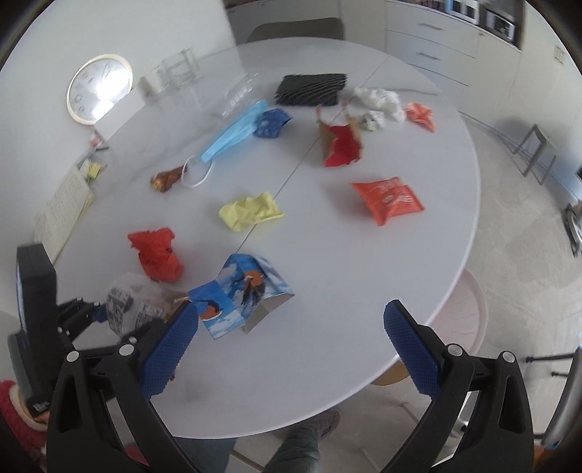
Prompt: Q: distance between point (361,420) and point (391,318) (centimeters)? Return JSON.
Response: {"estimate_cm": 93}

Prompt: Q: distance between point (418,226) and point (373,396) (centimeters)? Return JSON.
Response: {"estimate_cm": 84}

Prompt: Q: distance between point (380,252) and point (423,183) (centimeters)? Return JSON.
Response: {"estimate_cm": 12}

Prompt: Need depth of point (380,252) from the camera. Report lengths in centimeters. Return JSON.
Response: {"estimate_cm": 21}

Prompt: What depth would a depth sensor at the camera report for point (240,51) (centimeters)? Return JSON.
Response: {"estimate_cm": 64}

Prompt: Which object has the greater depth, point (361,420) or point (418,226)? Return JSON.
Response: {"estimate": "point (361,420)"}

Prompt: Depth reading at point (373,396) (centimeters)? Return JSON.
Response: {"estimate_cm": 71}

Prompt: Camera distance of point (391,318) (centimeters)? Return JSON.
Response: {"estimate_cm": 10}

